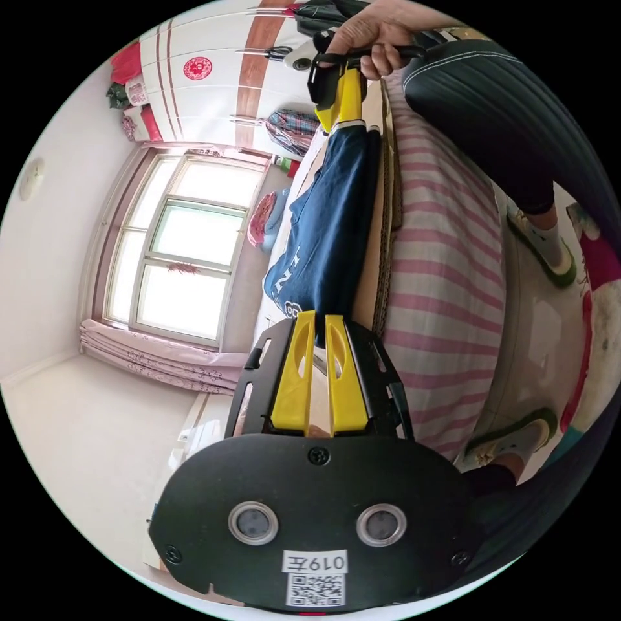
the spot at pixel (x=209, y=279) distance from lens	2.64 m
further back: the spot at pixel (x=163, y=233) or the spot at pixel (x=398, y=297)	The spot at pixel (x=163, y=233)
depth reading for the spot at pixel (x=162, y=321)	2.39 m
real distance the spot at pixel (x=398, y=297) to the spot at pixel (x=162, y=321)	3.40 m
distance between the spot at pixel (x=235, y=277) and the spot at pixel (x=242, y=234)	0.72 m
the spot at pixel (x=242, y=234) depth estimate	2.62 m
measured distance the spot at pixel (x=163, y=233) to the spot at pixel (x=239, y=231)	1.35 m
